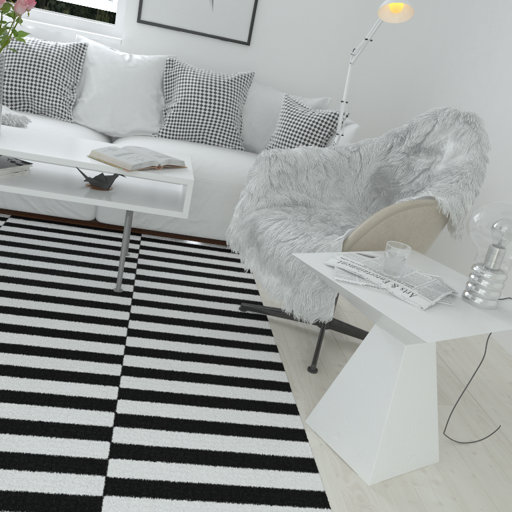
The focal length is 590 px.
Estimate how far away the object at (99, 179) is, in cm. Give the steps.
Endpoints: (76, 168), (123, 175)
Actual size ≈ 19.3 cm
Apparent size = √((123 - 76)² + (175 - 168)²) = 48 px
Depth = focal length × actual size / apparent size = 590 × 19.3 / 48 = 237.2 cm
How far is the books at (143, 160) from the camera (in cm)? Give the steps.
Endpoints: (91, 158), (178, 158)
Actual size ≈ 35.1 cm
Apparent size = 178 - 91 = 87 px
Depth = focal length × actual size / apparent size = 590 × 35.1 / 87 = 238.0 cm
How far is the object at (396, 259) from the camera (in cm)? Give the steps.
Endpoints: (400, 242), (389, 277)
Actual size ≈ 9.9 cm
Apparent size = √((400 - 389)² + (277 - 242)²) = 37 px
Depth = focal length × actual size / apparent size = 590 × 9.9 / 37 = 157.9 cm
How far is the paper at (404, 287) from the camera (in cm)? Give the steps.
Endpoints: (329, 260), (453, 303)
Actual size ≈ 36.0 cm
Apparent size = √((453 - 329)² + (303 - 260)²) = 131 px
Depth = focal length × actual size / apparent size = 590 × 36.0 / 131 = 162.1 cm
